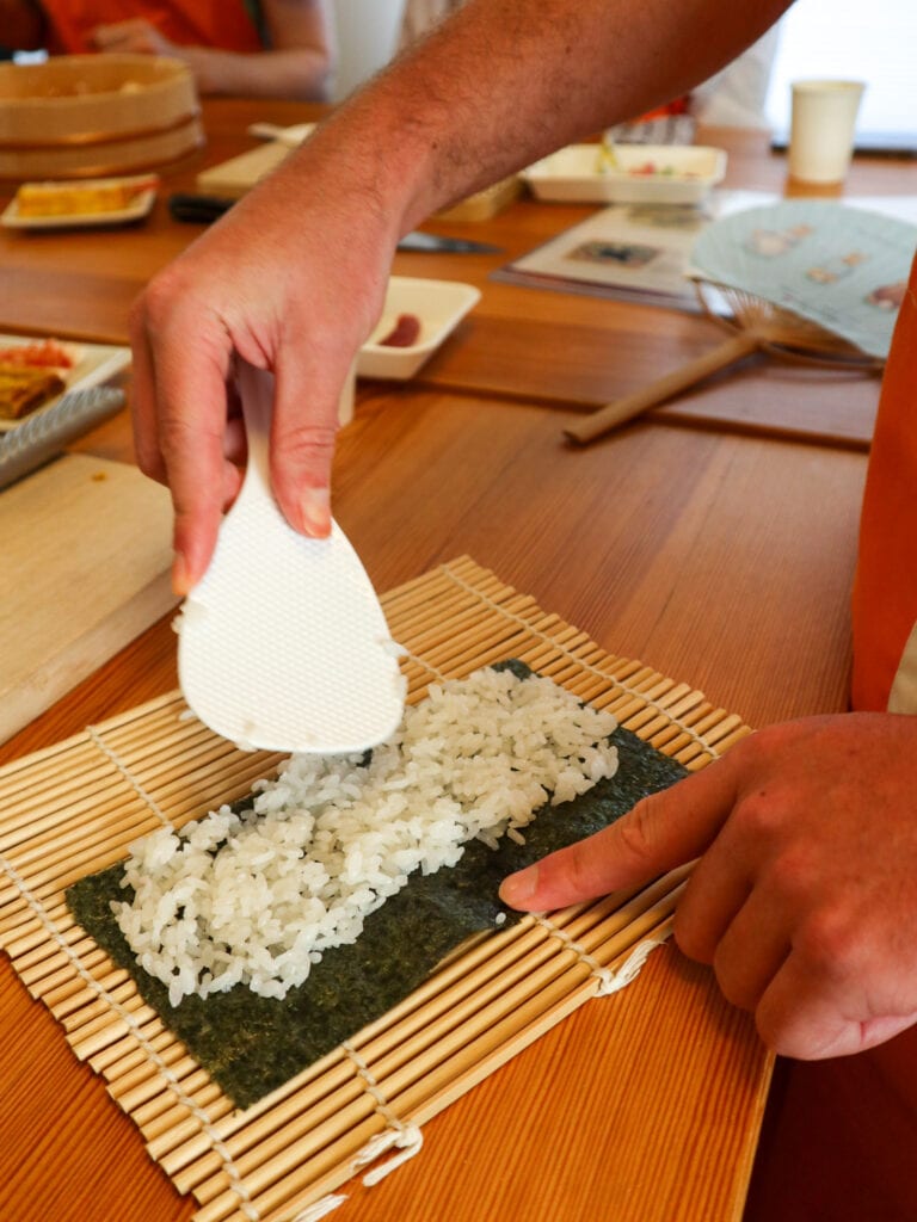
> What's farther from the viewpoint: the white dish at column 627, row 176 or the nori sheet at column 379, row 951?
The white dish is deeper.
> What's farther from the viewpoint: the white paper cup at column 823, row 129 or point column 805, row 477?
The white paper cup at column 823, row 129 is deeper.
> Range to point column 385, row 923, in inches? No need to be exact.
Maybe 18 in.
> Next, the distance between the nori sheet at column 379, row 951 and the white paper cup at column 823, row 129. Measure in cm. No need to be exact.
Approximately 87 cm.
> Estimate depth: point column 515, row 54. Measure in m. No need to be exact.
Close to 0.56 m.
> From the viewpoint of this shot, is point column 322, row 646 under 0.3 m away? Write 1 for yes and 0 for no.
0
